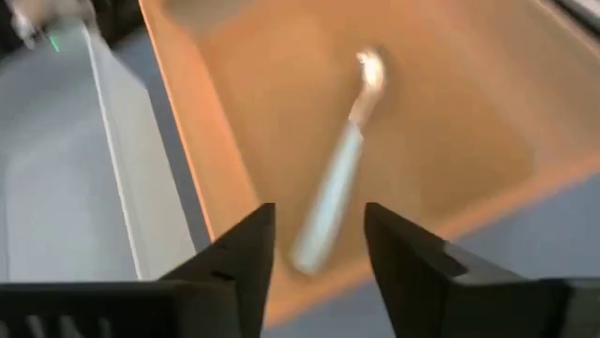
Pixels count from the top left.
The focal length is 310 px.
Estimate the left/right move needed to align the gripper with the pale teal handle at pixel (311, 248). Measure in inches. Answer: From here, 0.1 in left.
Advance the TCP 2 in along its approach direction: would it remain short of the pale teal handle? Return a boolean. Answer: true
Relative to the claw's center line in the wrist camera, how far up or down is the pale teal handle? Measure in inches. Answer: Just 2.4 in down.
